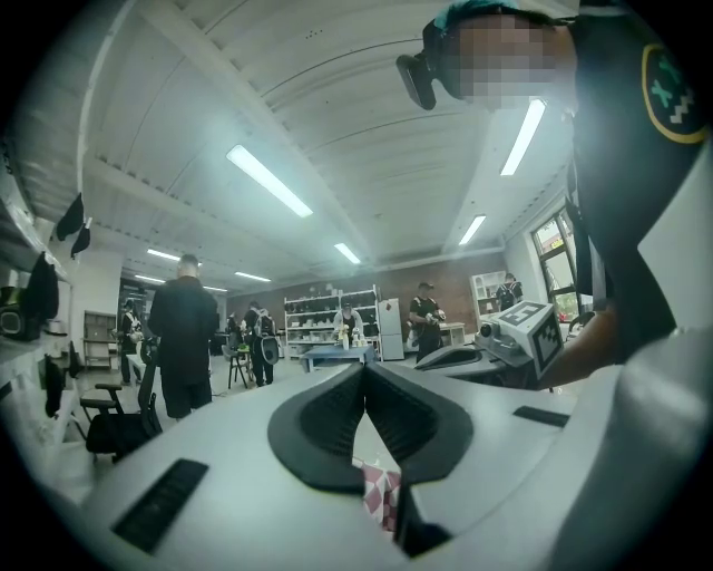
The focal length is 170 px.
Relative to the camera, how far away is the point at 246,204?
2.136m

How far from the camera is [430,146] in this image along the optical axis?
5.048 feet

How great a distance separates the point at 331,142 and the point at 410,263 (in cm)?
379.0

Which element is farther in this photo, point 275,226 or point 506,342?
point 275,226

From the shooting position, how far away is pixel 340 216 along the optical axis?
8.605 feet

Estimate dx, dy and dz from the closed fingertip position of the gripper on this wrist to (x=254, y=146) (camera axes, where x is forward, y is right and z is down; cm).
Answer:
(116.7, -107.2, -147.1)

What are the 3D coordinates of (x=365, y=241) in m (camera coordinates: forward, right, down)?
(3.861, 0.187, -1.003)

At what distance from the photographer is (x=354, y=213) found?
2794 mm

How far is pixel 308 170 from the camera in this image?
63.34 inches

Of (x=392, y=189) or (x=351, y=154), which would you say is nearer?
(x=351, y=154)

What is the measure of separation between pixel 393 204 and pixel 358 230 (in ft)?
3.055

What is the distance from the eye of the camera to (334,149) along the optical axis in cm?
155.3

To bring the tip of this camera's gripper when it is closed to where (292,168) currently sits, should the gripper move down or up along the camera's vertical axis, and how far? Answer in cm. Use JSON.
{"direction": "up", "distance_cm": 141.1}

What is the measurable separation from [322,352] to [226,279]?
525.7 centimetres

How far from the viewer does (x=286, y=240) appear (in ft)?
11.222

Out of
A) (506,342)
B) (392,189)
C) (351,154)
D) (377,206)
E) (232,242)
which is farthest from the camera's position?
(232,242)

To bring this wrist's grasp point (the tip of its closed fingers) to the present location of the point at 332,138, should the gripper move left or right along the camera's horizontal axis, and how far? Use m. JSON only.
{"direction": "left", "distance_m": 0.271}

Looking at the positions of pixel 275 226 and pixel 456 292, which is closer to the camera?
pixel 275 226

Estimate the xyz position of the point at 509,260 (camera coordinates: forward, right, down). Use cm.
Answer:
(382.9, 434.3, -68.2)

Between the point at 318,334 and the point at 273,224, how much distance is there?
10.712 feet

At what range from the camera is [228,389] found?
2.246m

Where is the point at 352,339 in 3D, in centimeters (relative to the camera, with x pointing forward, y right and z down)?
(238.2, -7.9, 81.1)

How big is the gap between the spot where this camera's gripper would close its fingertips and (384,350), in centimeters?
444.6

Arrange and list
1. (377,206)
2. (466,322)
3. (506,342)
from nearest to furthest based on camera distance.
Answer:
(506,342) → (377,206) → (466,322)

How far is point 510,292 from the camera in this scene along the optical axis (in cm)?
243.9

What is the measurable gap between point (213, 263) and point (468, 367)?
5.611m

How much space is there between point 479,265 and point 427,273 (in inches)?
62.59
